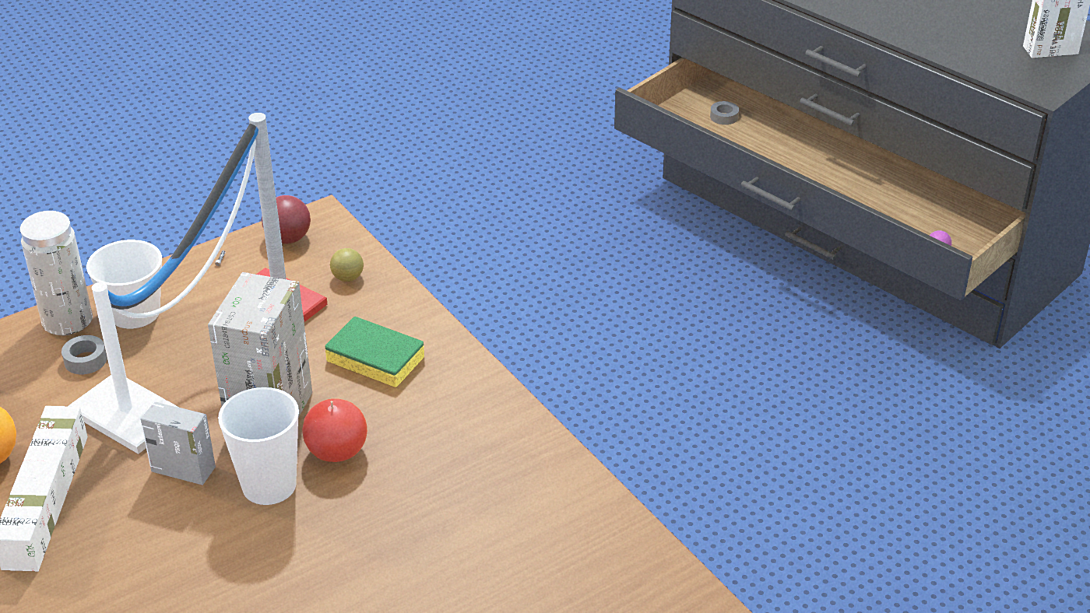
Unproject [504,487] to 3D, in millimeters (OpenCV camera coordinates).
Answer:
(-45, 201, 1858)

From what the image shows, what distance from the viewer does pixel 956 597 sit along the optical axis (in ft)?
8.51

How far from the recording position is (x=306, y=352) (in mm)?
1934

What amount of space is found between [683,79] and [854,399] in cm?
77.1

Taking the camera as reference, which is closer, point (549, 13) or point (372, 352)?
point (372, 352)

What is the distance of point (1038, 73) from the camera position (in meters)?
2.82

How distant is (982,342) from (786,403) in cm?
41.1

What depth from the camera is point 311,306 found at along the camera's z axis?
6.823 feet

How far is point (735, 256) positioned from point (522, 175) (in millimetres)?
502

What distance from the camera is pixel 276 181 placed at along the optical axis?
346.3 cm

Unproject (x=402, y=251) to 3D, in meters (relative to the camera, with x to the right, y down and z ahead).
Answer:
(-0.280, -0.108, 3.278)

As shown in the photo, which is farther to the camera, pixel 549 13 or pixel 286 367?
pixel 549 13

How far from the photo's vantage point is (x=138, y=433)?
1.90 m

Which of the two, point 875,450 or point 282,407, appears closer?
point 282,407

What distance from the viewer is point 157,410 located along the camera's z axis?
6.022ft

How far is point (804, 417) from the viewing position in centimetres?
291.1

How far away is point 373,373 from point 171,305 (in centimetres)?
24.8

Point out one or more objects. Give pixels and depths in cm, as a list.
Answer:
- cup (267,457): 178.1 cm
